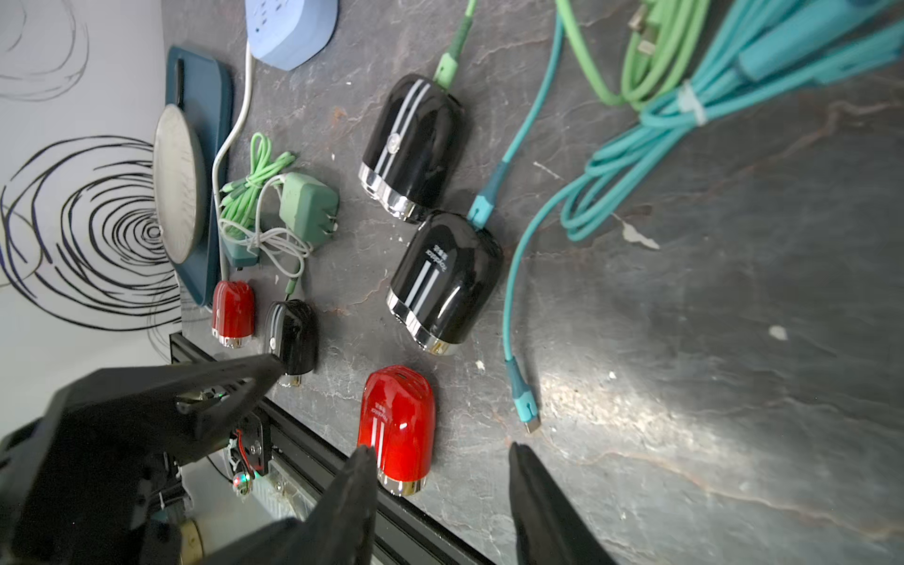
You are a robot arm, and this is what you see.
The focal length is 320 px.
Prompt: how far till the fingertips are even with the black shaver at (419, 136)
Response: approx. 119mm

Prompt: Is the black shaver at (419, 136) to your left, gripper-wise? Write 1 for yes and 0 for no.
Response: 1

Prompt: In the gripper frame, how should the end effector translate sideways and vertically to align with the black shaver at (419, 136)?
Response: 14mm left; 77mm up

